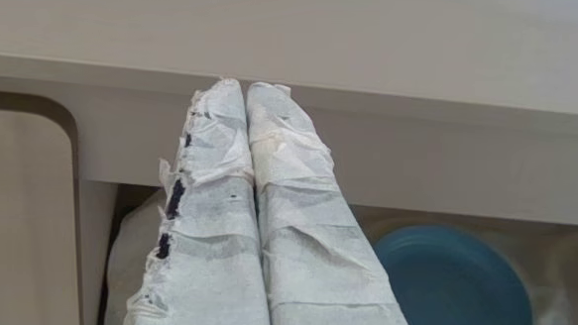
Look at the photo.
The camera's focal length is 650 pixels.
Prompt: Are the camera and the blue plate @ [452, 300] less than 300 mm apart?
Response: No

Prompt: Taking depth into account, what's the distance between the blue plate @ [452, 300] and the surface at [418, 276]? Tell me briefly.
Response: Best guess: 46 mm.

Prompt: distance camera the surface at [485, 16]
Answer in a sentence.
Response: Its depth is about 442 mm.

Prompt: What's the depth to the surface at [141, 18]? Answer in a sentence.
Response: I'd estimate 367 mm.

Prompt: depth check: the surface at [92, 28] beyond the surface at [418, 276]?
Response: No

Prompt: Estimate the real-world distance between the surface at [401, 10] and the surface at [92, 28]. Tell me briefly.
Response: Around 198 mm.

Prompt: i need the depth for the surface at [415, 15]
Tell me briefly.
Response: 428 mm.

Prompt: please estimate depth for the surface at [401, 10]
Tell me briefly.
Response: Roughly 429 mm.

